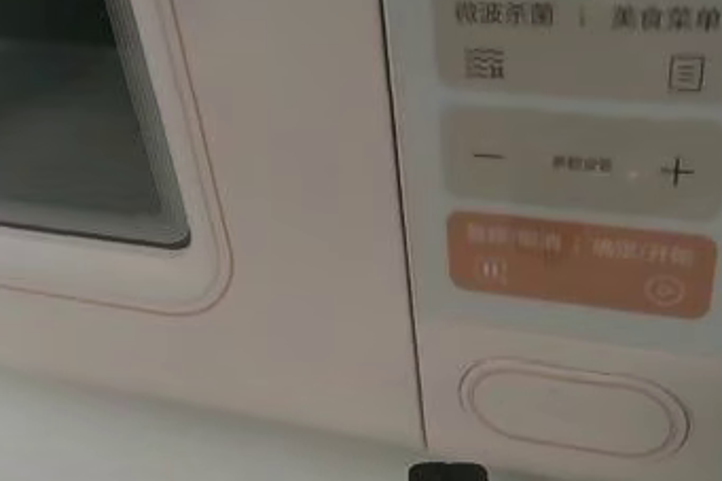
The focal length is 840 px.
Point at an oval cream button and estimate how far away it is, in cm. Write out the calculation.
Location: (572, 410)
Opposite edges: (462, 392), (689, 426)
Size in the image = √((689 − 462)² + (426 − 392)²) = 230 px
Actual size ≈ 5.7 cm
Depth = focal length × actual size ÷ size in the image = 840 × 5.7 ÷ 230 = 20.8 cm
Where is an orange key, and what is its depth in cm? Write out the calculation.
Location: (581, 265)
Opposite edges: (447, 249), (712, 278)
Size in the image = √((712 − 447)² + (278 − 249)²) = 267 px
Actual size ≈ 5.9 cm
Depth = focal length × actual size ÷ size in the image = 840 × 5.9 ÷ 267 = 18.6 cm
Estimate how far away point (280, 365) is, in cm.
23.9
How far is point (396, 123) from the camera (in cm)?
18.3
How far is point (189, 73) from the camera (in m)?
0.195
